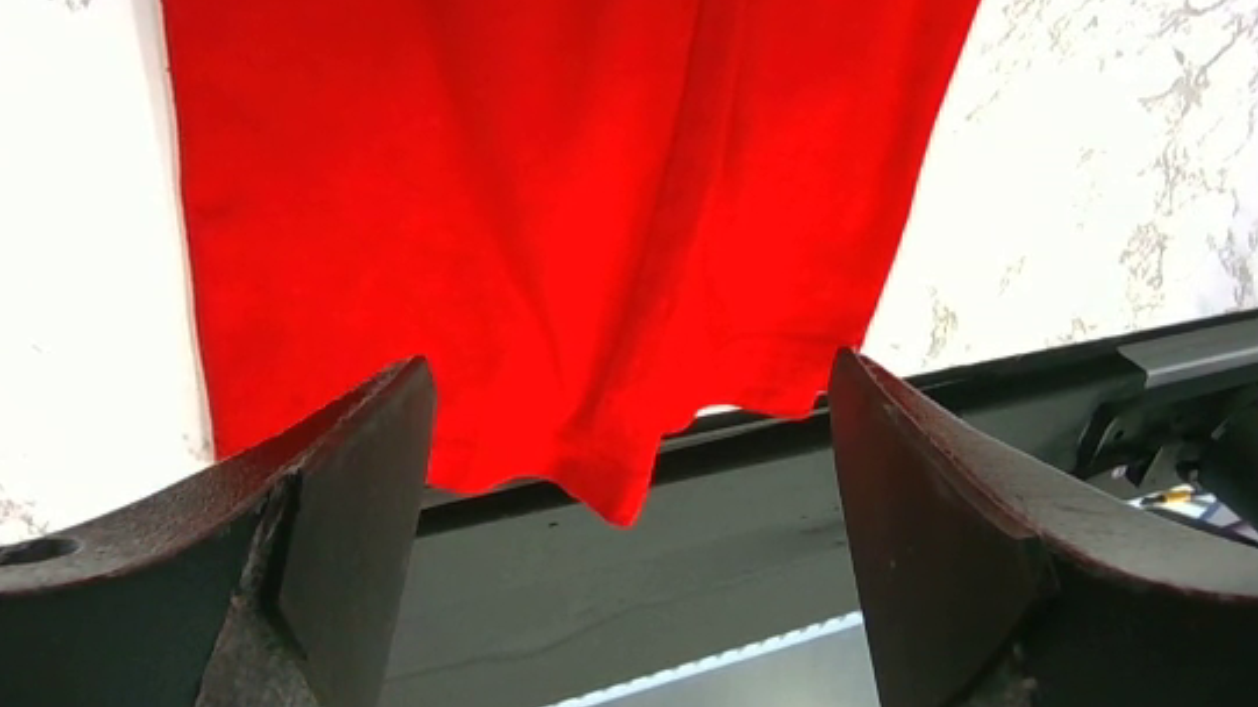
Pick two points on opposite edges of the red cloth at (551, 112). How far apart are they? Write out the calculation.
Physical size: about 20.4 cm
Edge pixels: (177, 112), (933, 112)
Size in the image = 933 - 177 = 756 px
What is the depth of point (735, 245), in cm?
27.6
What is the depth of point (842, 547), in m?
0.399
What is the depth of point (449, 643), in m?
0.334
